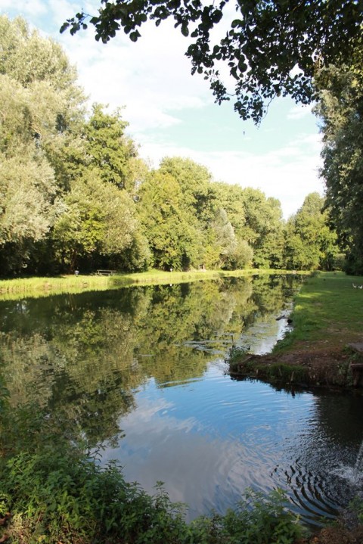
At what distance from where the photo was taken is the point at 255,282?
62.4 m

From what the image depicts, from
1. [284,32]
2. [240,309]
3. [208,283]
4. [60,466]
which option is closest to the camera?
[60,466]

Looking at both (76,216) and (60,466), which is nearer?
(60,466)

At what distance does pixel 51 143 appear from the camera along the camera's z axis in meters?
41.3

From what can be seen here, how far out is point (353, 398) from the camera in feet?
37.4

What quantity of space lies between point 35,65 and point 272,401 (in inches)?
1748

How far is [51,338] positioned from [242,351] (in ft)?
32.0

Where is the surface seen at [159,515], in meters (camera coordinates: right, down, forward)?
(-0.27, 2.89, 4.87)

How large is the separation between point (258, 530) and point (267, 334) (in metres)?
16.5

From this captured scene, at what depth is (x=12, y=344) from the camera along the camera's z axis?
18.4m

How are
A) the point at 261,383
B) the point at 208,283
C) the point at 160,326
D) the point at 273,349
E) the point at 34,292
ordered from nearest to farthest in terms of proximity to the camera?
the point at 261,383, the point at 273,349, the point at 160,326, the point at 34,292, the point at 208,283

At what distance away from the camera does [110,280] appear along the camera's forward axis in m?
50.2

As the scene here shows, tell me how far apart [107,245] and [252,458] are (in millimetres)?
43872

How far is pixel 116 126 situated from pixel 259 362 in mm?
54840

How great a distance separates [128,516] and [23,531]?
121 centimetres

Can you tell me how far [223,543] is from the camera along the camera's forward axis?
459 cm

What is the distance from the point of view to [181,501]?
682 cm

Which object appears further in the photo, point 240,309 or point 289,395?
point 240,309

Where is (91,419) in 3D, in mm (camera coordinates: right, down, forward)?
(-2240, 3687, 10242)

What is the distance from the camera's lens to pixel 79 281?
46031 millimetres

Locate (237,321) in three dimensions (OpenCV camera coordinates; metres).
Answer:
(3.41, 3.06, 25.16)

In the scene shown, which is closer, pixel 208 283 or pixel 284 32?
pixel 284 32

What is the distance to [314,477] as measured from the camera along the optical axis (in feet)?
24.5
